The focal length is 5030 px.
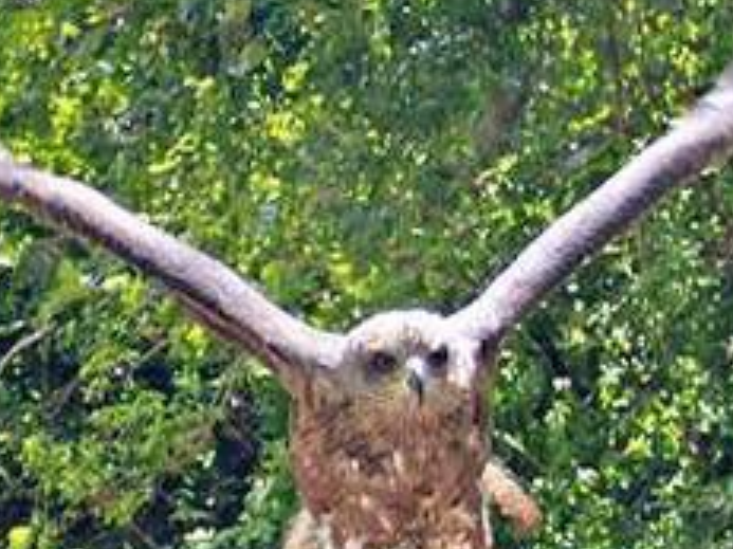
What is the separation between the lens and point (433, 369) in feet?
36.3

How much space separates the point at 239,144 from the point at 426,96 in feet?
2.36

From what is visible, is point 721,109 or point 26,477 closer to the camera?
point 721,109

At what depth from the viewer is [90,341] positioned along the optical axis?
1755cm

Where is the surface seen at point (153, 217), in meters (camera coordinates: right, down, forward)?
(-0.71, -0.19, 16.73)

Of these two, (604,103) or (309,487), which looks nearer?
(309,487)

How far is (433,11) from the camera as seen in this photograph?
16.6m

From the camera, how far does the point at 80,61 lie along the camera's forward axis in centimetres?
1700

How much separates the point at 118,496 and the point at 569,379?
1.64 m

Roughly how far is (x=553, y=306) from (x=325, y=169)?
1.24m

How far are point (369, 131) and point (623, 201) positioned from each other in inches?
214

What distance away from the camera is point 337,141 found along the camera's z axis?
1652 centimetres

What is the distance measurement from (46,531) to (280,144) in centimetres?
188

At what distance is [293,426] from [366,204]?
4936mm

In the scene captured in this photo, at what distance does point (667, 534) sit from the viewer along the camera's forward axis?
51.5 feet

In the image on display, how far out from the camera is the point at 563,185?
16.6 m

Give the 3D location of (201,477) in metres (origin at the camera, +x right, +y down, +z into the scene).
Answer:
(-0.72, 0.88, 21.88)

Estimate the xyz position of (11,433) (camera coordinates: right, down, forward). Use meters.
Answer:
(-1.30, 0.58, 18.36)

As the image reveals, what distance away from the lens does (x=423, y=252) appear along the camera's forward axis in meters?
16.1

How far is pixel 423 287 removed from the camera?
16.3 metres
